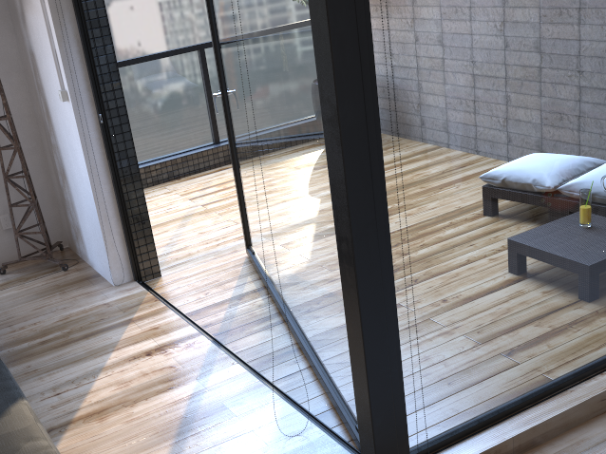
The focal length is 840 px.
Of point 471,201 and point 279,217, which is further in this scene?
point 279,217

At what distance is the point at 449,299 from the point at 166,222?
3.58 metres

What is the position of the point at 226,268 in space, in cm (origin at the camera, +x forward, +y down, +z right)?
(523, 26, -48)

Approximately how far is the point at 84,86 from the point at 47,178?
3.97 ft

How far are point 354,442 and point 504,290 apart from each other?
0.83 meters

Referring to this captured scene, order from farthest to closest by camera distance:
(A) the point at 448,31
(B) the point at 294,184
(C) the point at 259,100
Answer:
(C) the point at 259,100 → (B) the point at 294,184 → (A) the point at 448,31

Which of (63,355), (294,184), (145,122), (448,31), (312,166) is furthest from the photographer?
(145,122)

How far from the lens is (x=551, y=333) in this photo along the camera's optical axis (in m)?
3.35

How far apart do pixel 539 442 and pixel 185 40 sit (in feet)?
133

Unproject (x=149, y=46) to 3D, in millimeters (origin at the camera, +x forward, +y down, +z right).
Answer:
(41834, -8906, -7579)

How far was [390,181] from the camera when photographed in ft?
9.06

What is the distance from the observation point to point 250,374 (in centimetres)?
386

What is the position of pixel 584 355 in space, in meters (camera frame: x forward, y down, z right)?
(3.49, 0.53, 1.15)

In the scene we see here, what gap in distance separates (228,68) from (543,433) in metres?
2.55

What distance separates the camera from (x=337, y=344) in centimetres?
332

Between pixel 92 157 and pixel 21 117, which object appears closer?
pixel 92 157

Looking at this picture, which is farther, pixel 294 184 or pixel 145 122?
pixel 145 122

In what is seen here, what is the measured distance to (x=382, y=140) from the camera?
270 cm

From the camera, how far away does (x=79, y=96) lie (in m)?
4.72

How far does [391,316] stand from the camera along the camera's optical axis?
9.36 feet

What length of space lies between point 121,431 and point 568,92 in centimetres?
223

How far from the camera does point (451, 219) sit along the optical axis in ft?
9.63

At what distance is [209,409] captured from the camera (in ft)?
11.9
